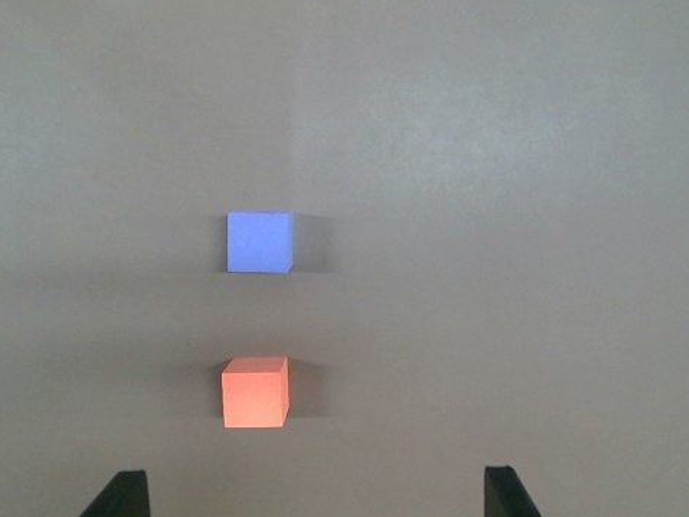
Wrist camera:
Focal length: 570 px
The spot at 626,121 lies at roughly 24 inches from the camera.
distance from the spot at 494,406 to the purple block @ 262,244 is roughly 13 inches
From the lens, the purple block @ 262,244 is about 22 inches away.
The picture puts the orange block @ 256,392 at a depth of 23 inches.
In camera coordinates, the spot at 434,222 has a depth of 25 inches.
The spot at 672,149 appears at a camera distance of 24 inches.
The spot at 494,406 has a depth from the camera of 26 inches.
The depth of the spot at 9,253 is 25 inches.
